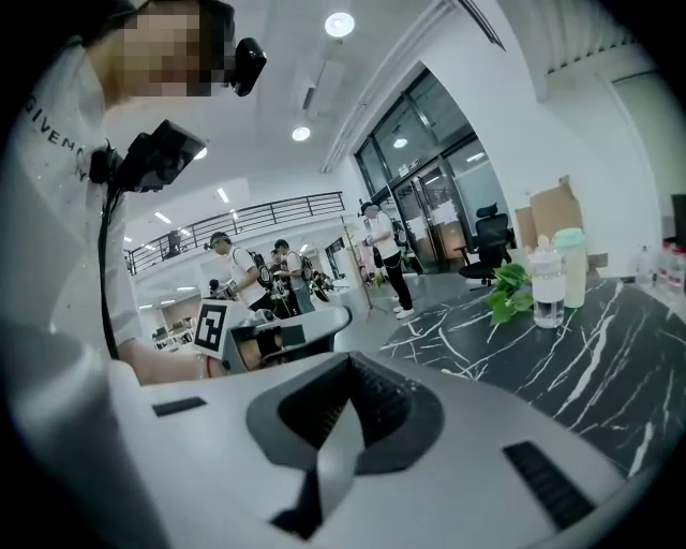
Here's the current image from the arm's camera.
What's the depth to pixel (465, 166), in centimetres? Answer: 236.6 cm.
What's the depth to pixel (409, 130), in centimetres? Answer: 293.7 cm.
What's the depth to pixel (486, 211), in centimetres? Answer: 165.4 cm.
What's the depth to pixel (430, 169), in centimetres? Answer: 303.9 cm.
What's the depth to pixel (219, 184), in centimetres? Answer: 399.7 cm.
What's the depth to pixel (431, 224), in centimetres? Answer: 353.5 cm.
